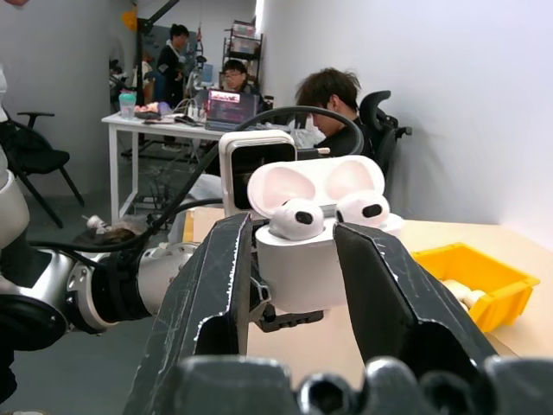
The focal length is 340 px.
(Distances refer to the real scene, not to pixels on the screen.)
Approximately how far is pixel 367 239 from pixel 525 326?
53.8 centimetres

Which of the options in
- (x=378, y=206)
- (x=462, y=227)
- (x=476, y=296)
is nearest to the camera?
(x=378, y=206)

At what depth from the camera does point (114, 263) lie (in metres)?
0.281

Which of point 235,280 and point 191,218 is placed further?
point 191,218

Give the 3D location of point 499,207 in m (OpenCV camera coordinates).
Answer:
(0.604, 0.004, 0.884)

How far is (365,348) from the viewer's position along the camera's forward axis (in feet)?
0.255

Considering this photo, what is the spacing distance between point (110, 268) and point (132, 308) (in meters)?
0.038

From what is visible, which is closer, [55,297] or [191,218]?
[55,297]

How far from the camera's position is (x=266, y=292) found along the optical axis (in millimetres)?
141

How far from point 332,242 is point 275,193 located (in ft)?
0.093

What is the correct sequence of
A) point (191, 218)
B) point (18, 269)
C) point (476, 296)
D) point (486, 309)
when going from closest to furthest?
point (18, 269)
point (486, 309)
point (476, 296)
point (191, 218)

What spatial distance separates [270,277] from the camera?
13.3 centimetres

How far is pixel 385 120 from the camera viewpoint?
129.8 centimetres

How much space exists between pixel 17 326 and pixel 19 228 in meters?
0.076

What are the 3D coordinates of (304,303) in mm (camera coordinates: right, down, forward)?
(13, 38, 132)

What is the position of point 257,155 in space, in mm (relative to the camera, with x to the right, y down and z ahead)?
(-8, -32, 211)

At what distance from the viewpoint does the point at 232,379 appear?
45 millimetres

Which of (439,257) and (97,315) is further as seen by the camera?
(439,257)

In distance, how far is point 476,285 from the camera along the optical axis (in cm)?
52.2

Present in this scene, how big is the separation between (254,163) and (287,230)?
95 millimetres

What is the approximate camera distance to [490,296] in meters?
0.405

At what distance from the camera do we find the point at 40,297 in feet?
0.871

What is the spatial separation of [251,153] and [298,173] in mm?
86
